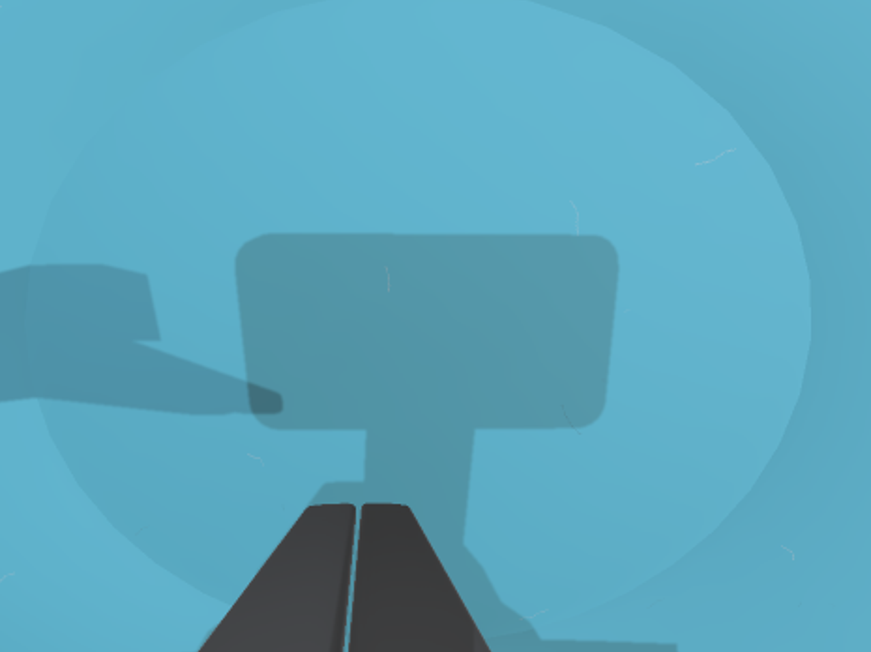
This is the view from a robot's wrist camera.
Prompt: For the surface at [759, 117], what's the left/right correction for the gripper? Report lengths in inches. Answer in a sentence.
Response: The lateral offset of the surface at [759, 117] from the gripper fingertips is 2.2in right.

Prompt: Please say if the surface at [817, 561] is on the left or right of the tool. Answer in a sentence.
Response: The side of the gripper that the surface at [817, 561] is on is the right.

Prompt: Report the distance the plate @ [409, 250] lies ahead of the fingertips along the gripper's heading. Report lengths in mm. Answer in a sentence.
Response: Measured along the approach axis, the fingertips are short of the plate @ [409, 250] by 19mm.

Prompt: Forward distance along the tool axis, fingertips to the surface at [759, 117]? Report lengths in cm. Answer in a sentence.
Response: The forward offset of the surface at [759, 117] from the gripper's fingertips along the gripper's axis is 2.0cm.

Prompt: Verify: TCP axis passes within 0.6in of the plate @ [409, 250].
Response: no

